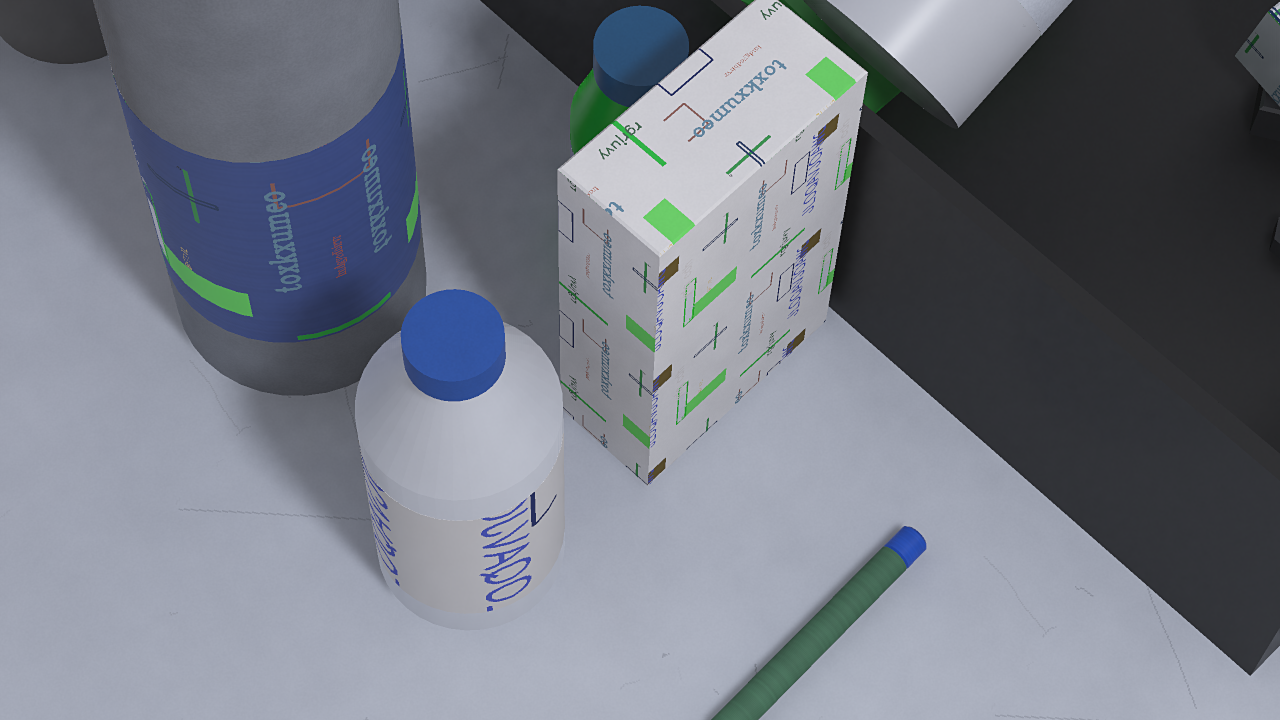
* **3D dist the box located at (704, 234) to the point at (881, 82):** 168 mm
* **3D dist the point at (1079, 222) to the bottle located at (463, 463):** 282 mm
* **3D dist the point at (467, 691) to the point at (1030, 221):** 265 mm
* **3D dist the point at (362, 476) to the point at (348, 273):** 84 mm
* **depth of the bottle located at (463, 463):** 816 mm
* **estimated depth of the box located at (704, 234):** 814 mm
